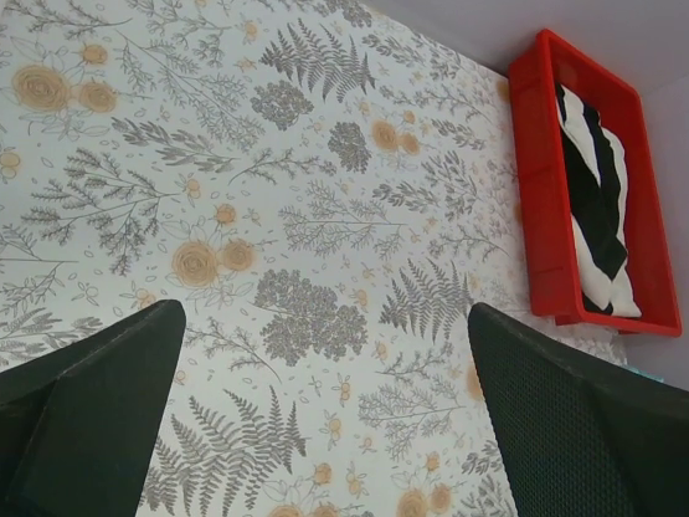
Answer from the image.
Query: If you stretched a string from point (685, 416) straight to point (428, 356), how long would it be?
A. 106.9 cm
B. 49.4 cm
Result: B
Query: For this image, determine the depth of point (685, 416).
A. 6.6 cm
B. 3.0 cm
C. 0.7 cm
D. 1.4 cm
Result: A
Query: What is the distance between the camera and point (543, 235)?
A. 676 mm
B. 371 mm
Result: A
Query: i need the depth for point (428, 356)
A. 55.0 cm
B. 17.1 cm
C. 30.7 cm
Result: A
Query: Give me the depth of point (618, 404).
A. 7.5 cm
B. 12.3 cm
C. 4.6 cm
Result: A
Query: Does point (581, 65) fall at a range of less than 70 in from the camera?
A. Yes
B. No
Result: A
